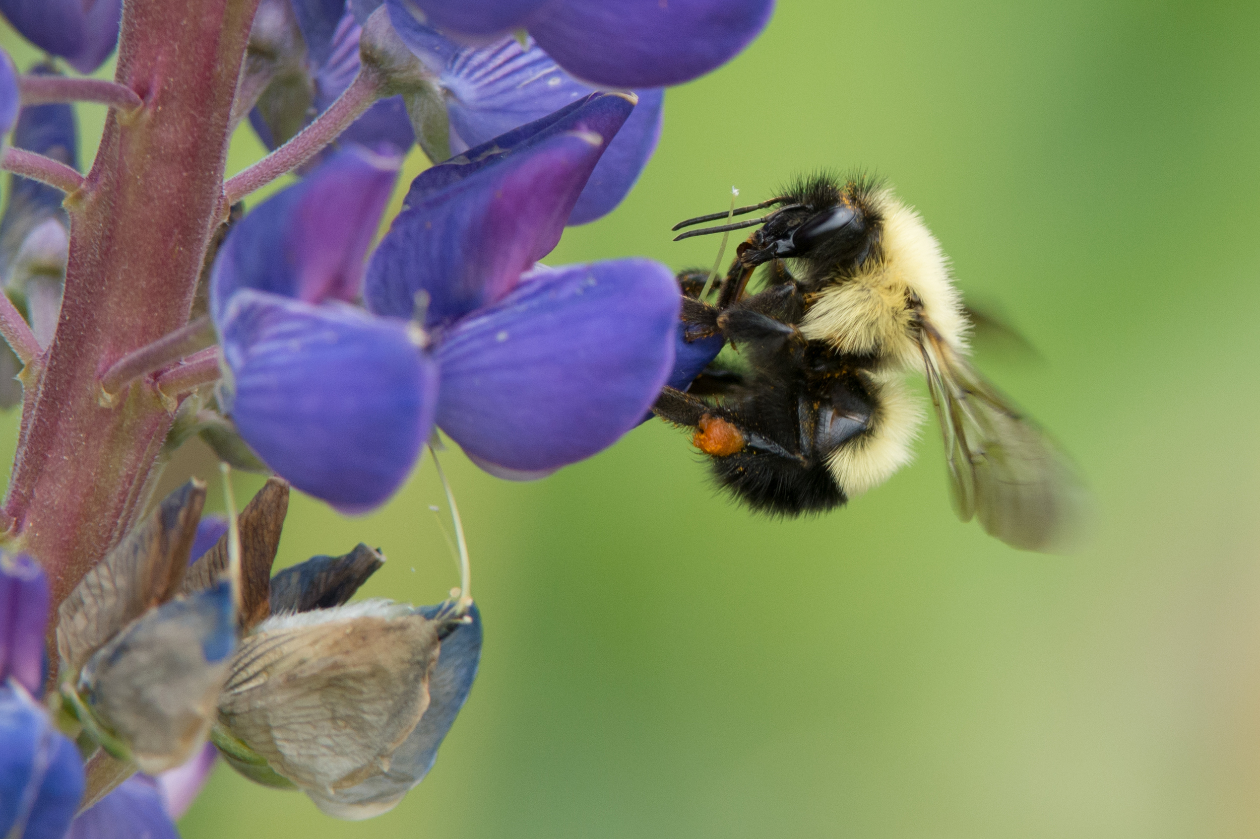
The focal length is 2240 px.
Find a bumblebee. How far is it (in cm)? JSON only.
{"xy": [853, 370], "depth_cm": 8.2}
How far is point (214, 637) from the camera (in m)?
0.06
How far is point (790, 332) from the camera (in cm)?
8.0
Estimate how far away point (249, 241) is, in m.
0.06
